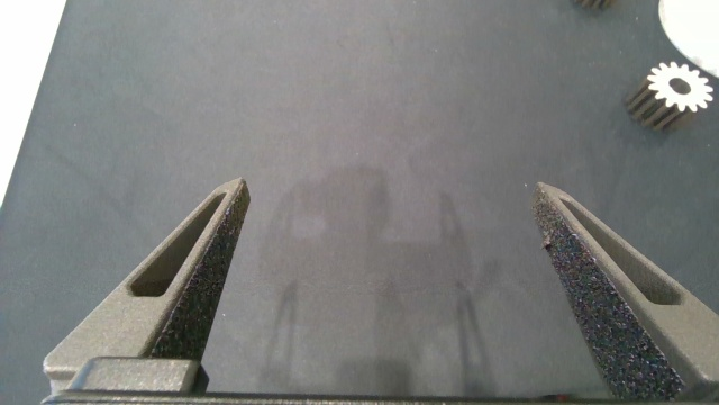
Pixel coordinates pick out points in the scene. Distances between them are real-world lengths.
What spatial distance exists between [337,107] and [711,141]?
279mm

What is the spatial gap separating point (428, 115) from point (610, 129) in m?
0.138

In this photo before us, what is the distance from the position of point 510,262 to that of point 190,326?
207mm

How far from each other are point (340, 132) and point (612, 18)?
26.2cm

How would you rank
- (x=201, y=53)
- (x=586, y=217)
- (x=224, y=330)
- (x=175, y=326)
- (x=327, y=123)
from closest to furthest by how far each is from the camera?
(x=175, y=326) → (x=586, y=217) → (x=224, y=330) → (x=327, y=123) → (x=201, y=53)

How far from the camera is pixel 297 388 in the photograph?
20.9 cm

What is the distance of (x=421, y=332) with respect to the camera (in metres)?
0.221

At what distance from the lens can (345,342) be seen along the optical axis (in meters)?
0.219

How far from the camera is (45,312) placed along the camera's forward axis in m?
0.224

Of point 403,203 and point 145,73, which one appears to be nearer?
point 403,203

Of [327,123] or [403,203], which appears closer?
[403,203]

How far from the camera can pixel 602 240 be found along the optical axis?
0.098 metres

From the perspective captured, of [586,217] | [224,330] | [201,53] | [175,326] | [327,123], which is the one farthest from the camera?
[201,53]

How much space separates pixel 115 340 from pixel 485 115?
271mm

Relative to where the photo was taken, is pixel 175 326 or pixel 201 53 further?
pixel 201 53

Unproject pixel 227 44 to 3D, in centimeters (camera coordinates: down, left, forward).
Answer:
(-13.3, 11.1, 30.6)

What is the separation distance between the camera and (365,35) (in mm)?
310

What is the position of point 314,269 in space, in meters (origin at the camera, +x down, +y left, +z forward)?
(0.043, 0.029, 0.235)

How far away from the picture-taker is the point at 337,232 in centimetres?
24.4

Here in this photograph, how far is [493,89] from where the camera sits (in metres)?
0.288

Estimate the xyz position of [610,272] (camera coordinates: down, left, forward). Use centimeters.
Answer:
(1.7, -5.9, 8.5)

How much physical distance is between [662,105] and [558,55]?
8.5 cm

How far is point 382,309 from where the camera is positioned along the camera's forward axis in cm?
22.6
